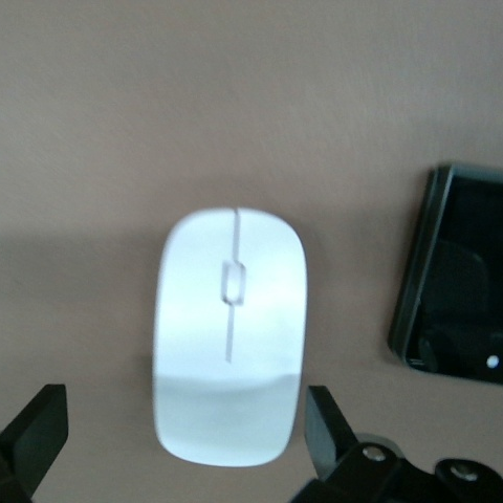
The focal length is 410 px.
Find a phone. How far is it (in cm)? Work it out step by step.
Position in the image: (481, 278)
Edges: (463, 377), (494, 170)
Span in the image = sqrt((494 - 463)^2 + (377 - 170)^2) = 209 px
True span ≈ 8.3 cm
Distance = focal length * true span / span in the image = 410 * 8.3 / 209 = 16.3 cm
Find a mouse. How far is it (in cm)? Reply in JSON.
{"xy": [231, 333], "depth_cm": 15.4}
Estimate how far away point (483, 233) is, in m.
0.16
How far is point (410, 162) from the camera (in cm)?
16.2
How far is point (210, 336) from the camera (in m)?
0.15
